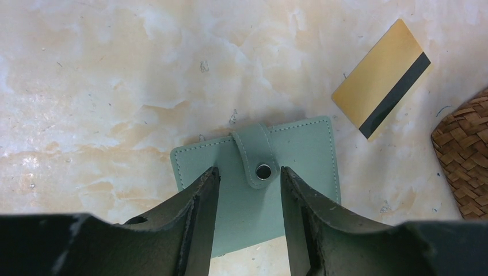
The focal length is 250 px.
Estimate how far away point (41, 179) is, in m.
0.146
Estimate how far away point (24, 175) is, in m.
0.144
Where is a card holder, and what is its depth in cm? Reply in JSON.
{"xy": [300, 149], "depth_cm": 16.3}
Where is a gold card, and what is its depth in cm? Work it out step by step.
Location: (380, 86)
Edges: (349, 120), (418, 42)
Span in the image = sqrt((418 - 349)**2 + (120 - 42)**2) = 104 px
Actual span ~ 8.7 cm
Depth = focal length * actual span / span in the image = 250 * 8.7 / 104 = 20.9 cm
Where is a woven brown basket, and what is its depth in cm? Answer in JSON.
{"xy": [463, 154], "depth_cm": 19.4}
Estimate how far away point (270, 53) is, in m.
0.171
